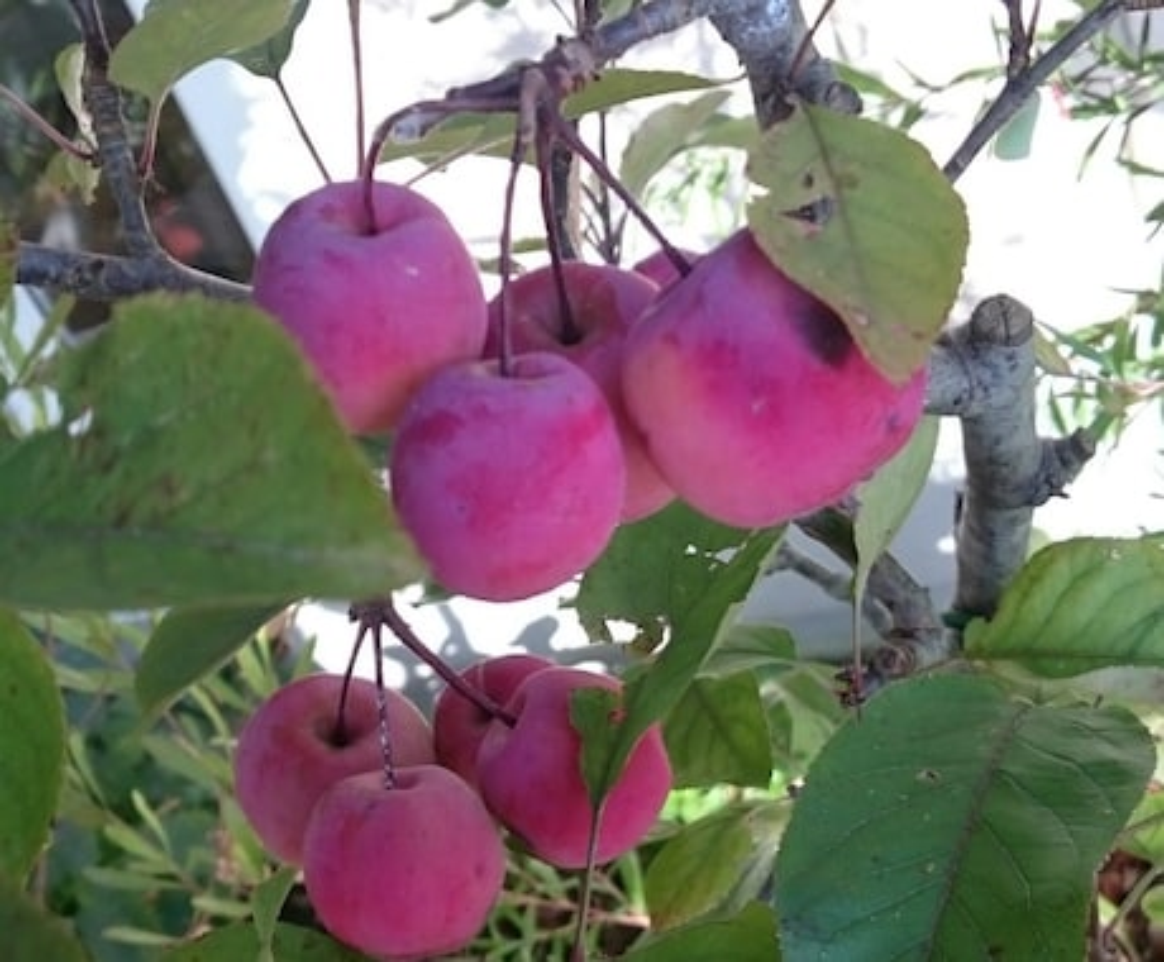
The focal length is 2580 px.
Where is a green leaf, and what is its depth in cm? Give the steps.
Location: (671, 603)
Edges: (590, 796), (709, 522)
Apparent span = sqrt((709 - 590)^2 + (796 - 522)^2) = 299 px
Real span: about 5.3 cm
Distance = focal length * real span / apparent span = 2580 * 5.3 / 299 = 45.7 cm
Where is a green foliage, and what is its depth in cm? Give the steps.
Location: (861, 229)
Edges: (790, 117), (932, 340)
Apparent span = sqrt((932 - 790)^2 + (340 - 117)^2) = 264 px
Real span: about 3.4 cm
Distance = focal length * real span / apparent span = 2580 * 3.4 / 264 = 33.2 cm
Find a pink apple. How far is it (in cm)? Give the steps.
Location: (760, 393)
Edges: (651, 307), (864, 477)
Apparent span = sqrt((864 - 651)^2 + (477 - 307)^2) = 273 px
Real span: about 3.4 cm
Distance = focal length * real span / apparent span = 2580 * 3.4 / 273 = 32.1 cm
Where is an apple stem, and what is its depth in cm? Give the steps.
Location: (555, 231)
Edges: (537, 122), (570, 343)
Apparent span = sqrt((570 - 537)^2 + (343 - 122)^2) = 223 px
Real span: about 2.8 cm
Distance = focal length * real span / apparent span = 2580 * 2.8 / 223 = 32.4 cm
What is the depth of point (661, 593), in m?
0.47
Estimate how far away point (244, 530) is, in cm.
27.7
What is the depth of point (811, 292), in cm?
32.4
